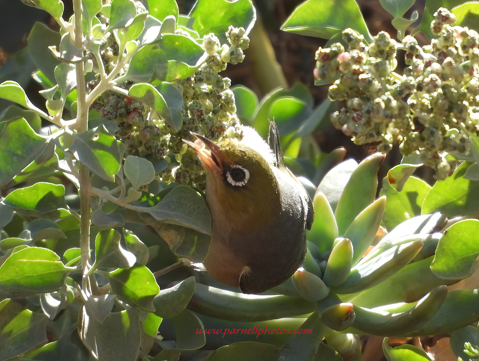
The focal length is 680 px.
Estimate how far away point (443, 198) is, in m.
0.245
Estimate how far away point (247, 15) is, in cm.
22.9
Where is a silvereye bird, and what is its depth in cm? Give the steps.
Position in the image: (254, 212)
Edge pixels: (244, 127), (265, 290)
Apparent span = √((265 - 244)² + (290 - 127)²) = 164 px
Real span ≈ 5.4 cm
Depth = focal length × real span / apparent span = 680 × 5.4 / 164 = 22.4 cm
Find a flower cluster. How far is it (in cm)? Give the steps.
Position in the image: (195, 112)
Edge pixels: (131, 154), (248, 43)
Apparent span = √((248 - 131)² + (154 - 43)²) = 161 px
Real span ≈ 4.9 cm
Depth = focal length × real span / apparent span = 680 × 4.9 / 161 = 20.7 cm
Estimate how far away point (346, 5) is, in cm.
24.7
